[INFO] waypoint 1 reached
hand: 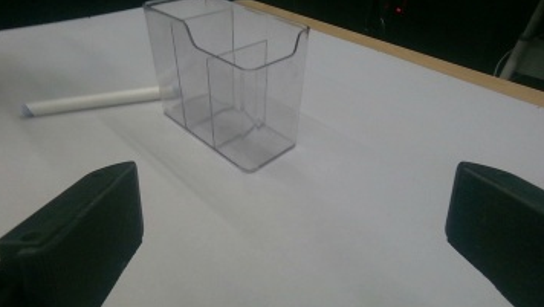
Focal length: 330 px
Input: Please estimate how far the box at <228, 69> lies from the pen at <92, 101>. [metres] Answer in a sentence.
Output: They're about 0.181 m apart.
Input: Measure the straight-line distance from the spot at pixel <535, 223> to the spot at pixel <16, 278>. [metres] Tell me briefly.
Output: Somewhere around 0.095 m.
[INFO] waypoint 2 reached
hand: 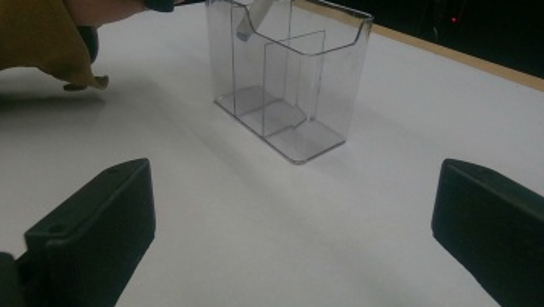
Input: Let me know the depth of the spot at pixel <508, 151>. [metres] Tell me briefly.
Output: Roughly 0.287 m from the viewpoint.
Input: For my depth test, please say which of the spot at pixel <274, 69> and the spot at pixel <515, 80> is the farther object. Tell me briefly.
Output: Looks like the spot at pixel <515, 80>.
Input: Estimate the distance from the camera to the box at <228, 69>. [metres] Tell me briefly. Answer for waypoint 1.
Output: Approximately 0.215 m.
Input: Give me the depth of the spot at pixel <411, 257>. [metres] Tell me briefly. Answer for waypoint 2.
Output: Roughly 0.195 m.
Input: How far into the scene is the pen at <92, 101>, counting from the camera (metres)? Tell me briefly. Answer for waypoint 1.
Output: 0.318 m, roughly.
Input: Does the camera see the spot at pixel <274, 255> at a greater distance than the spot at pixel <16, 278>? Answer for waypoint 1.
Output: Yes
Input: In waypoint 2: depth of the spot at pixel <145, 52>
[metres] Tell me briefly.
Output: Approximately 0.424 m.
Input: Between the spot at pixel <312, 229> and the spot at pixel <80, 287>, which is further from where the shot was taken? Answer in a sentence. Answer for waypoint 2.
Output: I think the spot at pixel <312, 229>.
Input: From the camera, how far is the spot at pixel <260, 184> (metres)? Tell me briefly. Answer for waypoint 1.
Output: 0.252 m or so.
